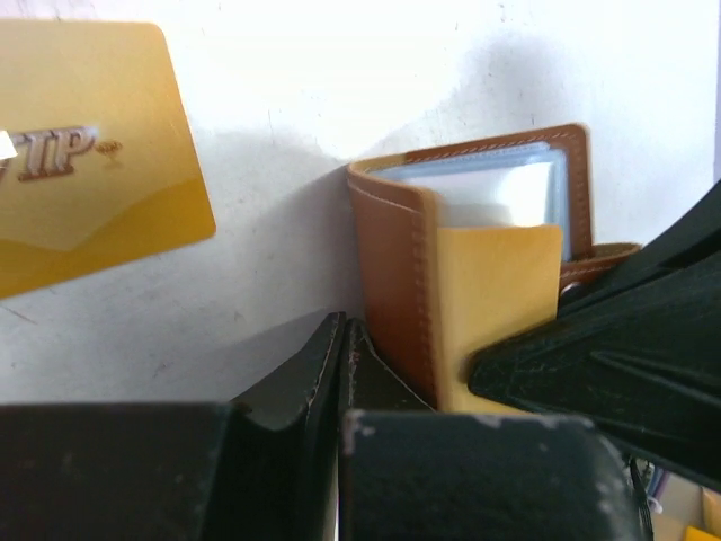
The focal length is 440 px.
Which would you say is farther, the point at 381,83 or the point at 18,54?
the point at 381,83

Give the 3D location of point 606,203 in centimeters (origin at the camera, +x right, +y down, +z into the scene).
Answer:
(16.8, -4.9, 29.8)

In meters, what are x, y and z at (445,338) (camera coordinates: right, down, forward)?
(0.025, 0.018, 0.129)

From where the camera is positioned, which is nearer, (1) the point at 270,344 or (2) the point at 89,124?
(2) the point at 89,124

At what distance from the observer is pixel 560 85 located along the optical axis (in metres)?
0.239

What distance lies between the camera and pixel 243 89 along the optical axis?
0.403 ft

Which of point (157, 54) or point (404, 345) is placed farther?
point (404, 345)

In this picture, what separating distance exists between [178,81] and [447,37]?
0.113 m

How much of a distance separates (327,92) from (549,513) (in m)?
0.136

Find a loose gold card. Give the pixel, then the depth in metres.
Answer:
[90,147], 0.100 metres

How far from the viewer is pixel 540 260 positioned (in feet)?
0.402

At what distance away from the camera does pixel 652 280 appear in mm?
124

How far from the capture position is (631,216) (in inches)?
13.03

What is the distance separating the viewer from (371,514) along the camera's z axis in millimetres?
29

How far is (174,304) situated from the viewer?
0.382ft

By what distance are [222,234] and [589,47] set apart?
0.251 metres

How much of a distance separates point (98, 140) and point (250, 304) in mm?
57

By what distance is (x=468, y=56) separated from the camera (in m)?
0.185
